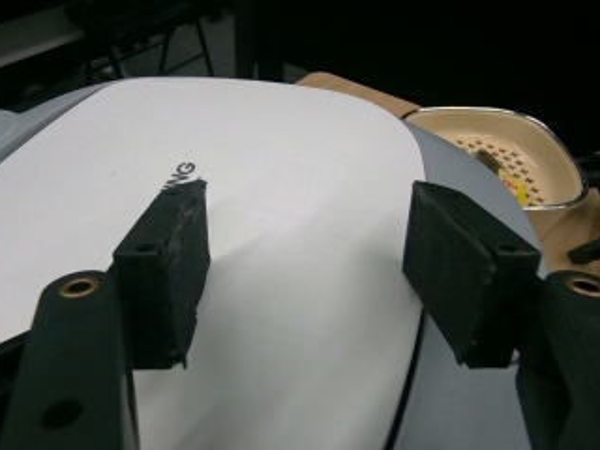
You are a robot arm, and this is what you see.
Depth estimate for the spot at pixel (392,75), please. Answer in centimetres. 133.8
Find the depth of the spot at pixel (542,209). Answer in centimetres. 30.6
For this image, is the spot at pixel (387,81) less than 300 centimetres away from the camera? yes
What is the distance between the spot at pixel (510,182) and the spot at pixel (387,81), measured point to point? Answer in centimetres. 110.1
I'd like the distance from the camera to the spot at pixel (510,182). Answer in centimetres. 36.1
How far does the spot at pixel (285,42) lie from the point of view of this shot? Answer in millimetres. 1612
